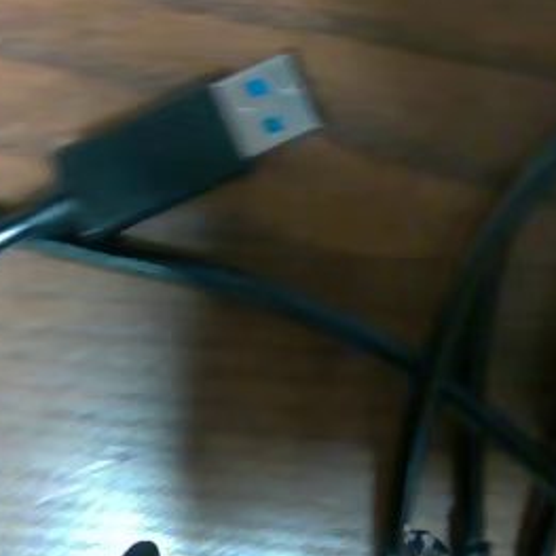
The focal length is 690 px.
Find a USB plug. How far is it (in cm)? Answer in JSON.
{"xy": [180, 146], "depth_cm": 10.4}
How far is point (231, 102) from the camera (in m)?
0.107
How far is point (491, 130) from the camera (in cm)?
10.9
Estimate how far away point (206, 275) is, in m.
0.113
